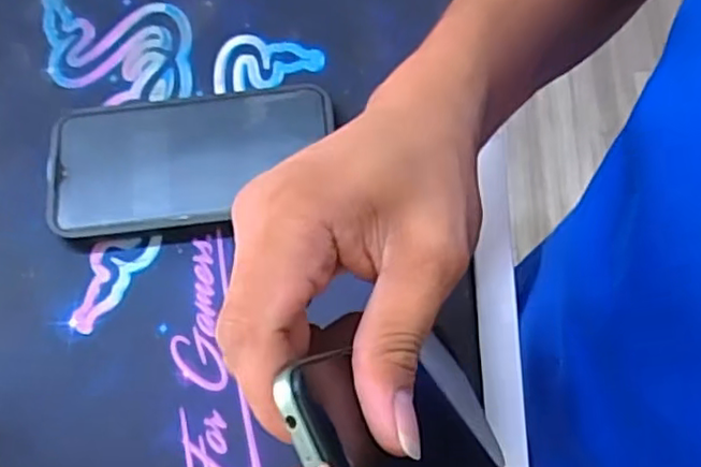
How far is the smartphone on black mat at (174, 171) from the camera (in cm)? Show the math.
Edge pixels: (50, 159), (333, 129)
Physical size ≈ 16.3 cm
Size in the image = √((333 - 50)² + (159 - 129)²) = 285 px
Focal length ≈ 700 px
Depth = focal length · physical size / size in the image = 700 · 16.3 / 285 = 40.0 cm
